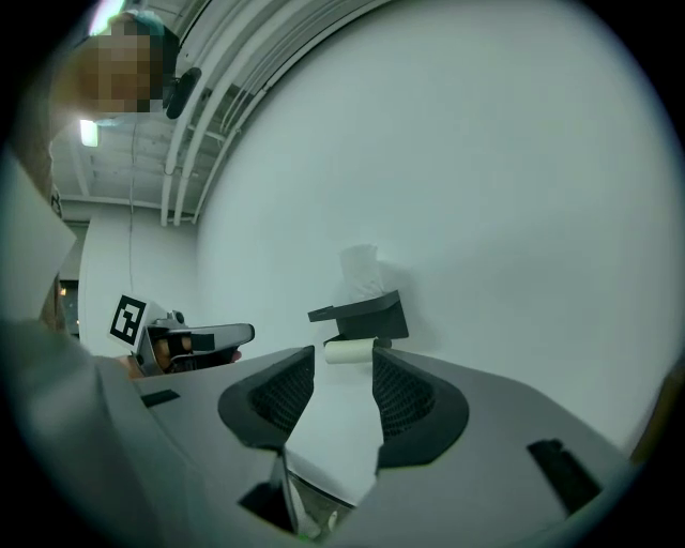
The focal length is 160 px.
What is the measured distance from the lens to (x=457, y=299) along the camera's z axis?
25.0cm

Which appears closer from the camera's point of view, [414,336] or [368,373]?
[414,336]

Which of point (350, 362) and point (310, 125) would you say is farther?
point (310, 125)

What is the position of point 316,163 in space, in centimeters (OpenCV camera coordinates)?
(-8.3, -33.6, 44.4)

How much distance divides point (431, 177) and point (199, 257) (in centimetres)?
212.5

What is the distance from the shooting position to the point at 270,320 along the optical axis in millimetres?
572

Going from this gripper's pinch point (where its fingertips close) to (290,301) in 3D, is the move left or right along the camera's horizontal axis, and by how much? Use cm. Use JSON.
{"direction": "left", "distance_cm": 16.2}

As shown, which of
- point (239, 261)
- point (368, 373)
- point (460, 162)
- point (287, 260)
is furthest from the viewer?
point (239, 261)

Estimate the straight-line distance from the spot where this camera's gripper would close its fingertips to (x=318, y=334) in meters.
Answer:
0.355

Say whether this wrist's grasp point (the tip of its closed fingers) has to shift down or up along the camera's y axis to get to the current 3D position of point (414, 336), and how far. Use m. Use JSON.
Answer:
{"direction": "down", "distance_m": 0.076}

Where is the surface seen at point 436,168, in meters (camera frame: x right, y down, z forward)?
(0.184, -0.204, 0.263)

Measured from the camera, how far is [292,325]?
0.496 meters

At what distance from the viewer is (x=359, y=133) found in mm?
359

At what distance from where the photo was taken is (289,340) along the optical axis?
50.7cm

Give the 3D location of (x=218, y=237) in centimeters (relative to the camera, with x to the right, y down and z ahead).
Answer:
(-90.1, -24.9, 99.3)

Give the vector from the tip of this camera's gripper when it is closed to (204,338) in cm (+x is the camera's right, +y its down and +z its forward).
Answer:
(-15.4, 2.6, 4.0)

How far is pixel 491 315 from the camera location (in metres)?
0.214

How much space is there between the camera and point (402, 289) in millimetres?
307

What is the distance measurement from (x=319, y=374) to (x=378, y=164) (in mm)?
586

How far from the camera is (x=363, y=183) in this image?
35.6 cm

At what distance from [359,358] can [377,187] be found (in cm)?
34.9

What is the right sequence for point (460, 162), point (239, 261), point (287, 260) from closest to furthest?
point (460, 162) < point (287, 260) < point (239, 261)

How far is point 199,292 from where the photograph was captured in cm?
144.8

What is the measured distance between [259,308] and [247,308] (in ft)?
0.410

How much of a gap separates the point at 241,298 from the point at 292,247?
472mm

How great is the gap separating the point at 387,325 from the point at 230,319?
94.4 centimetres

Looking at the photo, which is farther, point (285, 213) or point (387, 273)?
point (285, 213)
